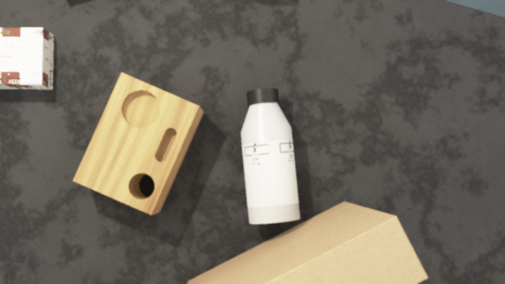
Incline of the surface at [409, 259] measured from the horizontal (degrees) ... 0 degrees
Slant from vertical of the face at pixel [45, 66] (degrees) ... 1 degree
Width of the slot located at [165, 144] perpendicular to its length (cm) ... 1.1 cm
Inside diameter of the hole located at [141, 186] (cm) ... 2.4 cm
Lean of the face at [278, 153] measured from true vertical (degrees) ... 67 degrees
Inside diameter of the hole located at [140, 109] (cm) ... 3.4 cm
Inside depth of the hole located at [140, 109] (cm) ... 0.9 cm
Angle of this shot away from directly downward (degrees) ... 3 degrees
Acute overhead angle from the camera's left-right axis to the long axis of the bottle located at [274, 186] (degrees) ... 85 degrees
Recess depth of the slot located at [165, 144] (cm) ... 1.2 cm
